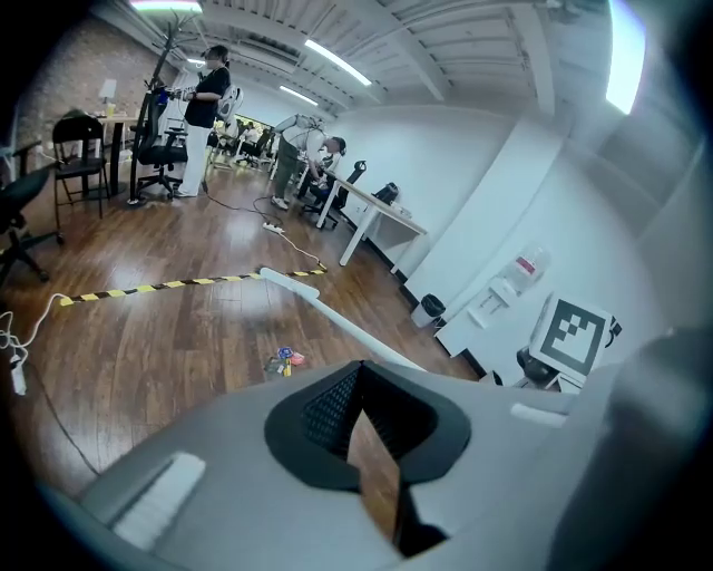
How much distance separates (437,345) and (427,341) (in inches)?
5.97

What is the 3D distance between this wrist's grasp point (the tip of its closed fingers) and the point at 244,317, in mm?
938

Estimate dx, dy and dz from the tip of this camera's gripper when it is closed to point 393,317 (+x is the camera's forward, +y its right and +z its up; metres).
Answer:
(1.428, 0.332, -0.287)

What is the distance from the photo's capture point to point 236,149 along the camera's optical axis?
2973 millimetres

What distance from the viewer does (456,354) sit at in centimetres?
145.6

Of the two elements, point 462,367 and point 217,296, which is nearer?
point 217,296

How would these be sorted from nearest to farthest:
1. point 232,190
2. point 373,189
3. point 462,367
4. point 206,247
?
point 206,247, point 462,367, point 232,190, point 373,189

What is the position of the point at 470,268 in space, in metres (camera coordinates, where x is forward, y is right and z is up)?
(1.498, 1.129, 0.127)

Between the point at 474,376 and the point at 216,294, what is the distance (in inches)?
90.62

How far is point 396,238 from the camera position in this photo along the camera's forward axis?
2.462 meters

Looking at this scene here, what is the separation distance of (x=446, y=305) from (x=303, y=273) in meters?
1.461

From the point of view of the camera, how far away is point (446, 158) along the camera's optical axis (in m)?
1.823

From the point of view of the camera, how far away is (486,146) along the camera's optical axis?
1412mm

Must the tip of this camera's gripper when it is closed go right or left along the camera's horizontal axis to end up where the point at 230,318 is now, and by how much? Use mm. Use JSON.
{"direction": "left", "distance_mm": 672}

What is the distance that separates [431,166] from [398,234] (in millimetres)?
1104

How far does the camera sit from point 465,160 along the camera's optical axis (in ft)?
5.371

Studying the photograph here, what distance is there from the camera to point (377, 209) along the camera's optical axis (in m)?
1.496

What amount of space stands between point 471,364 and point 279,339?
1887 millimetres

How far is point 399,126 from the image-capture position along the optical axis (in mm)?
2355

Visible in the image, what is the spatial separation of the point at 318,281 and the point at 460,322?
1382mm

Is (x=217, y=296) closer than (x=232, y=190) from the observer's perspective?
Yes

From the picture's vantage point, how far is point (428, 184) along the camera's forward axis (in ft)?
6.708

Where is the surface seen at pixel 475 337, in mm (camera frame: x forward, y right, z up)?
(1340, 1093, -526)

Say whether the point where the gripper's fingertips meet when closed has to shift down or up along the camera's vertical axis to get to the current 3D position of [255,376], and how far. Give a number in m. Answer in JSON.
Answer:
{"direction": "down", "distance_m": 0.367}

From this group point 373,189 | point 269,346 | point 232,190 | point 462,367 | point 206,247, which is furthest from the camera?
point 373,189

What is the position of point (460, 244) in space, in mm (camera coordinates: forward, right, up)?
(1570, 1068, 375)

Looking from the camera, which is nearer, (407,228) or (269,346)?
(269,346)
